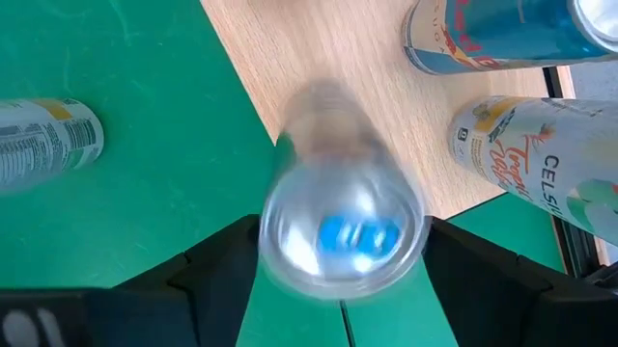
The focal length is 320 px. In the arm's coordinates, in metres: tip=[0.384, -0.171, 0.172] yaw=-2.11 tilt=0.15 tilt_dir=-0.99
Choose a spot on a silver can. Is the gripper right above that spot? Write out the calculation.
Silver can: at (344, 226)
Where the gripper would land: (340, 228)
Gap right in the picture: about -0.003 m
Gap up in the picture: about 0.010 m
Picture right, in the arm's axes = (cos(yaw), sin(yaw)) = (cos(-2.11), sin(-2.11)) = (-0.513, -0.858)
Picture up, in the arm's axes = (-sin(yaw), cos(yaw)) = (0.858, -0.513)
Move = gap right * picture right + gap up * picture up = -0.003 * (-0.513, -0.858) + 0.010 * (0.858, -0.513) = (0.010, -0.003) m
New position = tip + move = (0.384, -0.171) + (0.010, -0.003) = (0.394, -0.174) m
Length of the move = sqrt(0.010^2 + (-0.003)^2) = 0.010 m
Lined up (within 0.02 m)? 0.010 < 0.02, so yes
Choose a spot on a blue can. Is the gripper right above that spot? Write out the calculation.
Blue can: at (466, 35)
Where the gripper would land: (340, 228)
Gap right in the picture: about 0.064 m
Gap up in the picture: about 0.072 m
Picture right, in the arm's axes = (cos(yaw), sin(yaw)) = (cos(-2.11), sin(-2.11)) = (-0.513, -0.858)
Picture up, in the arm's axes = (-sin(yaw), cos(yaw)) = (0.858, -0.513)
Move = gap right * picture right + gap up * picture up = 0.064 * (-0.513, -0.858) + 0.072 * (0.858, -0.513) = (0.029, -0.092) m
New position = tip + move = (0.384, -0.171) + (0.029, -0.092) = (0.413, -0.263) m
Length of the move = sqrt(0.029^2 + (-0.092)^2) = 0.096 m
Lined up (within 0.02 m)? 0.096 >= 0.02, so no
